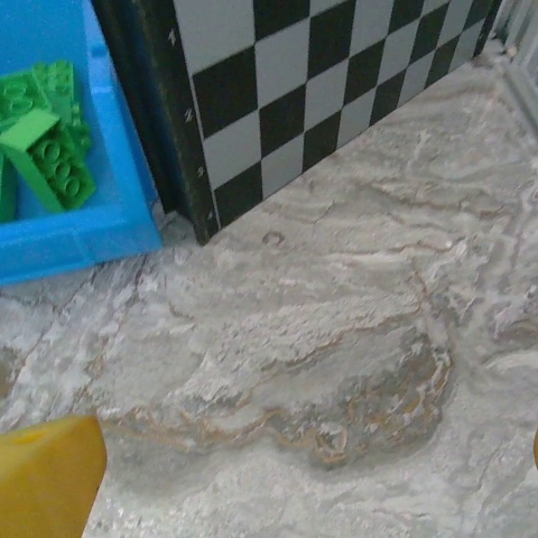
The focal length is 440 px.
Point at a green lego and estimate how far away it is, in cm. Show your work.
Location: (39, 146)
Opposite edges: (26, 180), (75, 144)
Size in the image = sqrt((75 - 26)^2 + (180 - 144)^2) = 61 px
Physical size: about 3.7 cm
Depth = focal length * physical size / size in the image = 440 * 3.7 / 61 = 26.7 cm
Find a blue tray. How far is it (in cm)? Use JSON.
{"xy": [5, 36], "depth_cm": 34.1}
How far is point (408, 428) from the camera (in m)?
0.24
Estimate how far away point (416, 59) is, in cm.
35.5
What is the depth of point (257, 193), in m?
0.31
